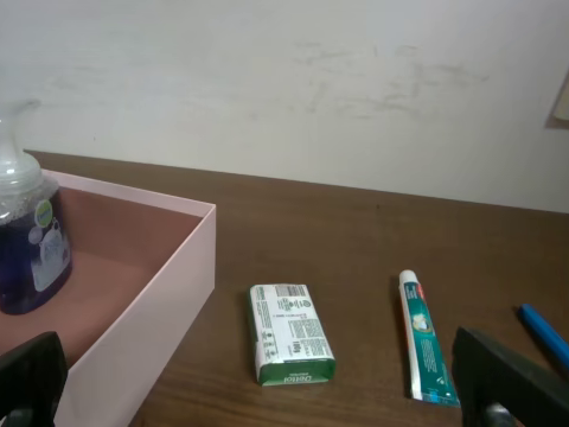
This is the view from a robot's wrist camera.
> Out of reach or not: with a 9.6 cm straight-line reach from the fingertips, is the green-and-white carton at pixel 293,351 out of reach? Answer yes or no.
yes
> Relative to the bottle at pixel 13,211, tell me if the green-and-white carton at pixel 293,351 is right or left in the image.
right
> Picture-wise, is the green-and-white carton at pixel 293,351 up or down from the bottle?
down
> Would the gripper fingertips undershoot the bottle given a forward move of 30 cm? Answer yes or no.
no
